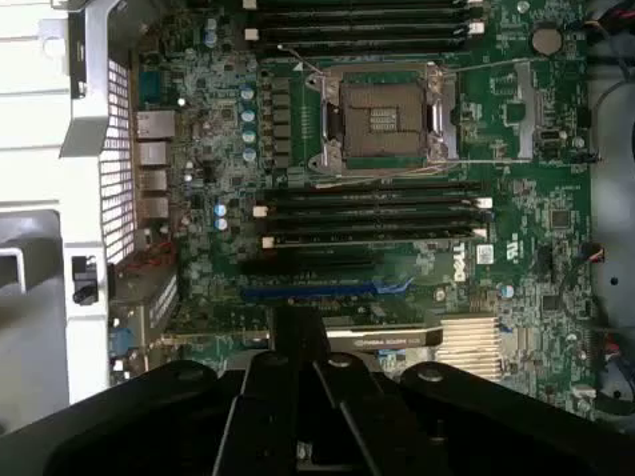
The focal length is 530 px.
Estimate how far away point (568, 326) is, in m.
0.362
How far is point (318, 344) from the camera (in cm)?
12.4
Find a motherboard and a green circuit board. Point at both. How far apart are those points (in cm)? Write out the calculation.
Motherboard: at (370, 156), depth ≈ 35.7 cm
Green circuit board: at (200, 71), depth ≈ 36.0 cm
Difference across the image ≈ 12.9 cm
Depth difference = 36.0 - 35.7 = 0.3 cm
Straight-line distance = sqrt(difference across the image^2 + depth difference^2) = sqrt(12.9^2 + 0.3^2) = 12.9 cm
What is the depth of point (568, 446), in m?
0.080
